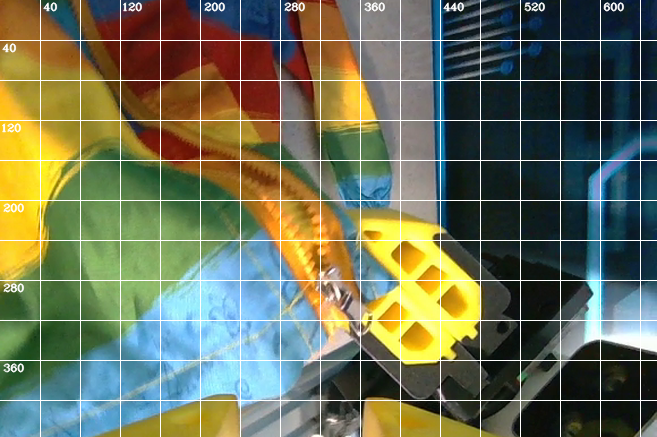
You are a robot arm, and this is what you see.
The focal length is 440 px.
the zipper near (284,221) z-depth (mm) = 138
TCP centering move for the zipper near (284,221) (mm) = left 5 and up 21
